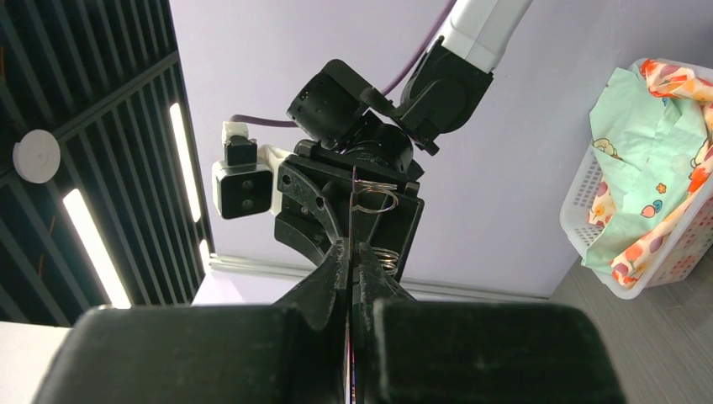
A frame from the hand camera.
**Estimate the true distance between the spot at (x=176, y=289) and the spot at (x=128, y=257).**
It comes to 815 mm.

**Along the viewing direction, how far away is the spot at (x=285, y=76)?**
Around 698 mm.

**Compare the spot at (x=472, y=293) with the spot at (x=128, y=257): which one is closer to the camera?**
I'd say the spot at (x=472, y=293).

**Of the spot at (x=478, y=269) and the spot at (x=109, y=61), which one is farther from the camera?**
The spot at (x=109, y=61), I'd say.

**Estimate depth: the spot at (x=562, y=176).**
Roughly 786 mm.

